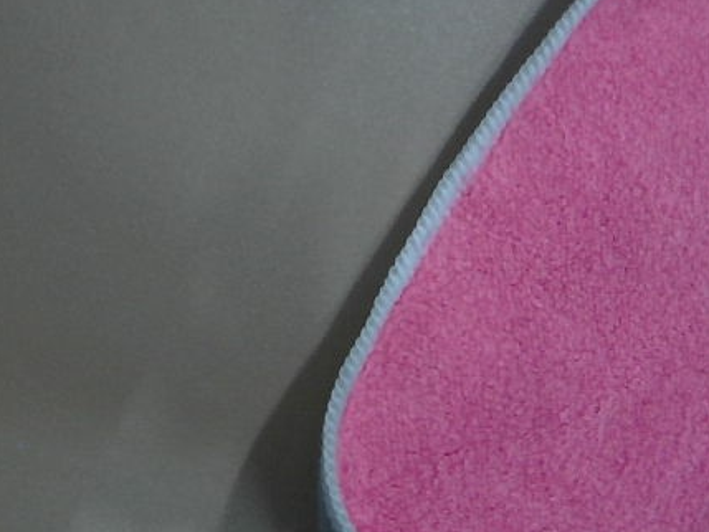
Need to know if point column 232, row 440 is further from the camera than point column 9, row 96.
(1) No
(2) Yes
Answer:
(2)
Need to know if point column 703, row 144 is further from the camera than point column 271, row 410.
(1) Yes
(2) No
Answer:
(1)
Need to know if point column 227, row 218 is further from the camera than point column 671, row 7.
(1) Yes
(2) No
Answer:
(2)
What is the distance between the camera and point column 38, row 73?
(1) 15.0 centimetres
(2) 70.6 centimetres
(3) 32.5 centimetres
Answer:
(1)
